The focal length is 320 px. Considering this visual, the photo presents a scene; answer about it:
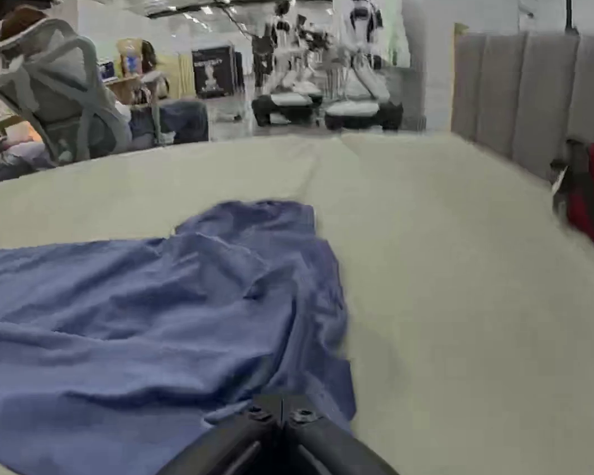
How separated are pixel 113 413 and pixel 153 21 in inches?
337.31

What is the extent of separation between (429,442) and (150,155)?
3.026 feet

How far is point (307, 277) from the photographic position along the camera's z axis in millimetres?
296

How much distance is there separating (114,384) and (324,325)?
174mm

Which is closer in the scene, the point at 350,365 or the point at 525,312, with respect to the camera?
the point at 350,365

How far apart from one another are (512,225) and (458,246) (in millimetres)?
130

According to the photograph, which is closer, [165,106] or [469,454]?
[469,454]

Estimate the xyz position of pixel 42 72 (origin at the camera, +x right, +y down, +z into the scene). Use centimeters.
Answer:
(-86.1, -57.9, 75.7)

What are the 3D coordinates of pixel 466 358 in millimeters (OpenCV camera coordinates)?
(138, 96, 221)

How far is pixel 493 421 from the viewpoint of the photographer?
0.169m

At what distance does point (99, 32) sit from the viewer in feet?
16.416

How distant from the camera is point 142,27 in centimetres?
601.5

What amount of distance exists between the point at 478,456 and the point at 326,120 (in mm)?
2984

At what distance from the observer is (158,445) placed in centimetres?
16.6

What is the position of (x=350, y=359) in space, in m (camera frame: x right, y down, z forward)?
(0.042, 0.094, 0.232)

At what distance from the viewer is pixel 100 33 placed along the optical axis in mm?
5039

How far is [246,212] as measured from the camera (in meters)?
0.414

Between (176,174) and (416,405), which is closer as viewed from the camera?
(416,405)

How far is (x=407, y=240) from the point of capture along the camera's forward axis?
1.249 ft

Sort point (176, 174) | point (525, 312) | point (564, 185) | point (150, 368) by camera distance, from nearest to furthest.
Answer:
point (150, 368) < point (525, 312) < point (564, 185) < point (176, 174)

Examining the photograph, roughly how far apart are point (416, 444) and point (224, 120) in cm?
446.3

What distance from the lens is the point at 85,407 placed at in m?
0.178

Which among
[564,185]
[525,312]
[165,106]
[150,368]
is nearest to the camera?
[150,368]
